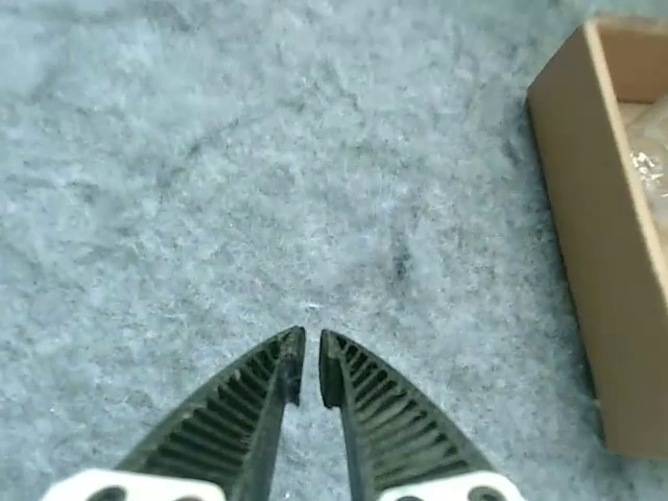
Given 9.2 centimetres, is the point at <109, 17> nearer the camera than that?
No.
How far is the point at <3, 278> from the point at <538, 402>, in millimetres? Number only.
176
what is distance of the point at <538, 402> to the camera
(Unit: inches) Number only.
6.5
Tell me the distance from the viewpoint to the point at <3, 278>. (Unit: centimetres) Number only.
13.9
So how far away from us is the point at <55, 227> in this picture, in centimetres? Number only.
14.7
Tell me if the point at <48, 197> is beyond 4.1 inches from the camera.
Yes.
